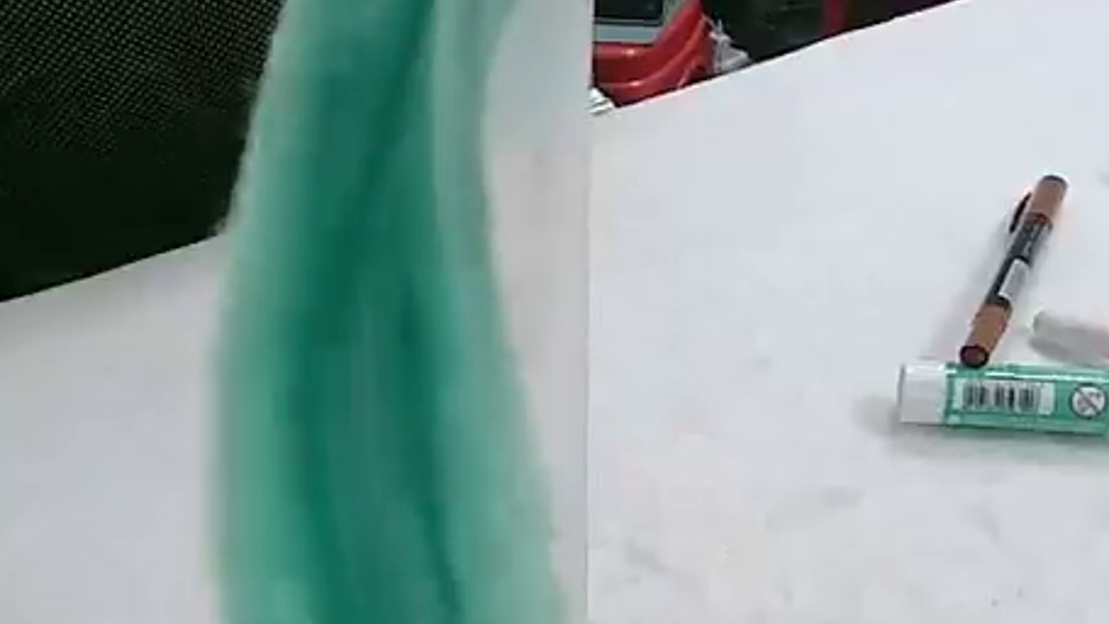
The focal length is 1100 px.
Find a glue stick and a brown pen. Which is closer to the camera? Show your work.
Glue stick: at (1020, 398), depth: about 32.1 cm
Brown pen: at (1034, 218), depth: about 37.7 cm
Depths: 32.1 < 37.7
Closer: glue stick
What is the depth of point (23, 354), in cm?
43.9
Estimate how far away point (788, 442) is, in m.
0.337
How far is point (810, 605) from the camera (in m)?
0.292
